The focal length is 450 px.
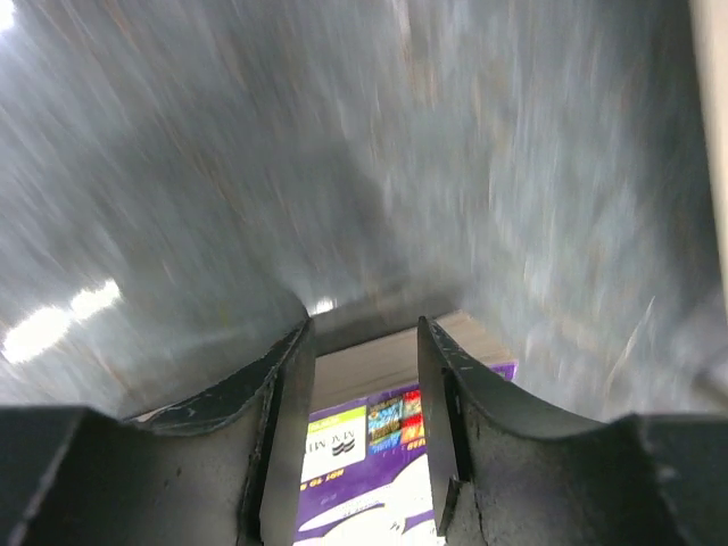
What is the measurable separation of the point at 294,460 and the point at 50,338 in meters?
0.070

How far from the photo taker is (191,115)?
0.105 m

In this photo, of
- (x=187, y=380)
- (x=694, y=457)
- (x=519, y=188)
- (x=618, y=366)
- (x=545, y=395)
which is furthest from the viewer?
(x=618, y=366)

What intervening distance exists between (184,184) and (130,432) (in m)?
0.085

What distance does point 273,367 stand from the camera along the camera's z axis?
3.97 inches

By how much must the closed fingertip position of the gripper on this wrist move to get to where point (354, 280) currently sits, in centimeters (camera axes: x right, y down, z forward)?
(-0.4, -1.7, 0.2)

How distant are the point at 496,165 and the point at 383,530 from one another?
158 mm

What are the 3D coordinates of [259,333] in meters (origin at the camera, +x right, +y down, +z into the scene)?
(-0.036, 0.019, 0.144)

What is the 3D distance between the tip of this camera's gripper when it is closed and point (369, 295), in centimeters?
1.4

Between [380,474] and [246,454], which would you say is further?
[380,474]

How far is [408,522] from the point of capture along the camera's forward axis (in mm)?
198

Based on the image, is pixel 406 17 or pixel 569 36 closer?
pixel 406 17

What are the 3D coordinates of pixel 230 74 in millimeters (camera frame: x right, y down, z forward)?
(-33, -48, 105)

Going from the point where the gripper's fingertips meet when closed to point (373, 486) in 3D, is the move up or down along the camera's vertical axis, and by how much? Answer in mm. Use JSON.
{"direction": "down", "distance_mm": 63}

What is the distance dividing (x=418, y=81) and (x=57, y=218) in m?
0.100

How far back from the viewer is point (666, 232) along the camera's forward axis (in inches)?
9.19

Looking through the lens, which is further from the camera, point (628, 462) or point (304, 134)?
point (304, 134)

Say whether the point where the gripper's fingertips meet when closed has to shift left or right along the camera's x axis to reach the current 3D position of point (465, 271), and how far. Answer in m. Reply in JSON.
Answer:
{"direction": "right", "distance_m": 0.039}

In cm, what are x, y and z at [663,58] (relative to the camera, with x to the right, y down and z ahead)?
(11.4, -8.4, 17.2)

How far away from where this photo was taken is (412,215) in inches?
5.91

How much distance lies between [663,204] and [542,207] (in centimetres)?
8.8

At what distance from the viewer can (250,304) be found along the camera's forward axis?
137mm

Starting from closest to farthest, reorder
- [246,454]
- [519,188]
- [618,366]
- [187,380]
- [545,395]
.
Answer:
[246,454], [187,380], [519,188], [545,395], [618,366]

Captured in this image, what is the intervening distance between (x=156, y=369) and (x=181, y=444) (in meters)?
0.098

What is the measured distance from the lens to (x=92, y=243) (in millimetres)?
108

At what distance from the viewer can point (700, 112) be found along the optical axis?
0.650ft

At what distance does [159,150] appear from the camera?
106 millimetres
